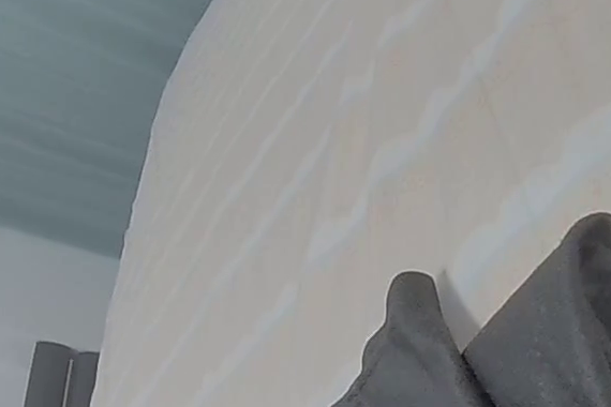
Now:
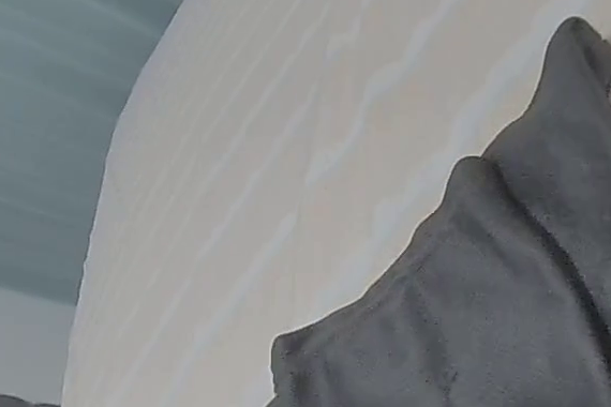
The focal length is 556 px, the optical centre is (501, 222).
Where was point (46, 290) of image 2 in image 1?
[97, 245]
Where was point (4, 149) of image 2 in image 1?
[55, 105]
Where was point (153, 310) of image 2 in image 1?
[171, 326]
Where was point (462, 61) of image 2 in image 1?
[474, 170]
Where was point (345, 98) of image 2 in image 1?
[351, 165]
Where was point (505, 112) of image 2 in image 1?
[515, 270]
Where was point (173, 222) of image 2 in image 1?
[193, 234]
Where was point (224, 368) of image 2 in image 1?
out of view
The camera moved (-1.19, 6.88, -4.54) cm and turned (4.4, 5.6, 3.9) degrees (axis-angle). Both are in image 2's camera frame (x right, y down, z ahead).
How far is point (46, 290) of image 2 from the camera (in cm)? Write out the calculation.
Same point in image 1: (97, 245)
Lens distortion: too large to triangulate
Depth ≈ 190.1 cm
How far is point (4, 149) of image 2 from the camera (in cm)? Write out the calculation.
Same point in image 1: (55, 105)
Lens distortion: too large to triangulate
Depth ≈ 142.3 cm
